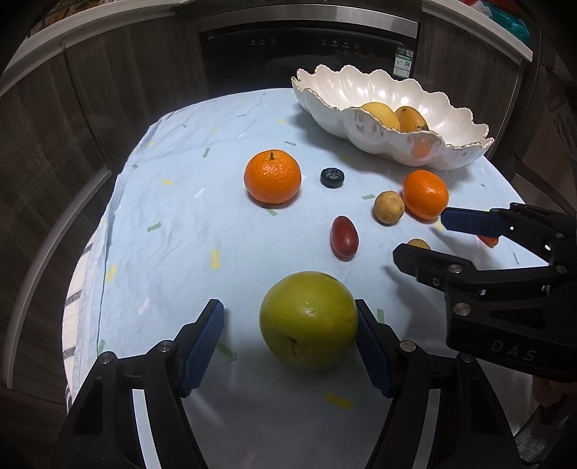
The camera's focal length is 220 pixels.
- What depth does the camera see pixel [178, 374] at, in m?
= 0.061
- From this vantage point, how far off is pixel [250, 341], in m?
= 0.118
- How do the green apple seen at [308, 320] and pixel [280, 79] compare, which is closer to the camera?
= green apple seen at [308, 320]
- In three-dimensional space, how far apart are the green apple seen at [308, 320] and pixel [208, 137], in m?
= 0.264
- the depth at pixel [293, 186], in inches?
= 6.6
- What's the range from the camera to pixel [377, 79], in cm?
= 29.4
